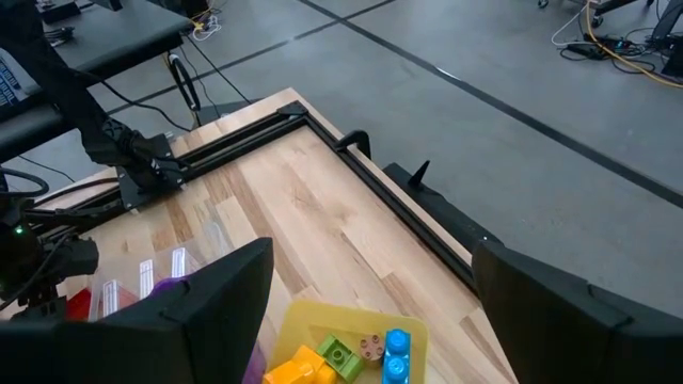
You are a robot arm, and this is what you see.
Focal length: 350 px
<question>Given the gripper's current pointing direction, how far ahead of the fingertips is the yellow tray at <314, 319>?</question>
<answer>Looks like 0.284 meters.</answer>
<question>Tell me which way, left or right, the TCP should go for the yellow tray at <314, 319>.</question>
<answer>The yellow tray at <314, 319>? left.</answer>
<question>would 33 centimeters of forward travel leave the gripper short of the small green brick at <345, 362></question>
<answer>nope</answer>
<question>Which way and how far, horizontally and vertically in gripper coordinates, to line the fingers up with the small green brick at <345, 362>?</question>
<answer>Move 0.007 meters left and 0.305 meters down.</answer>
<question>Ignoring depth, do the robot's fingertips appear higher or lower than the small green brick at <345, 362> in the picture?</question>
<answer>In the picture, the robot's fingertips appear higher than the small green brick at <345, 362>.</answer>
